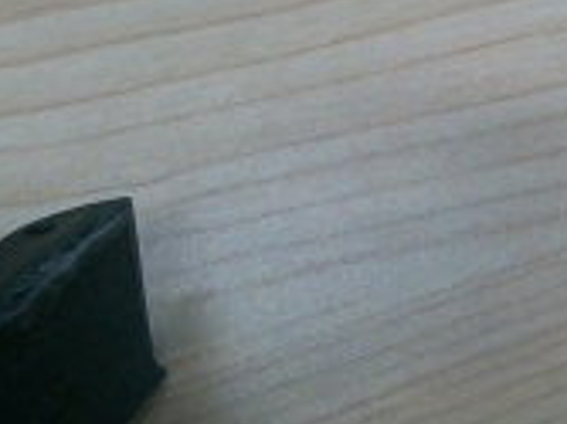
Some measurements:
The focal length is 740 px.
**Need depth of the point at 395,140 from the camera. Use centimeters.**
14.5 centimeters

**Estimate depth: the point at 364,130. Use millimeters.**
147 millimeters

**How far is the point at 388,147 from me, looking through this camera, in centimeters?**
14.4 centimeters

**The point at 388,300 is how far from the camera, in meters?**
0.132 meters

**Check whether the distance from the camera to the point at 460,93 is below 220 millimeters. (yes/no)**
yes

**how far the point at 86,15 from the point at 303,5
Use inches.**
1.8 inches

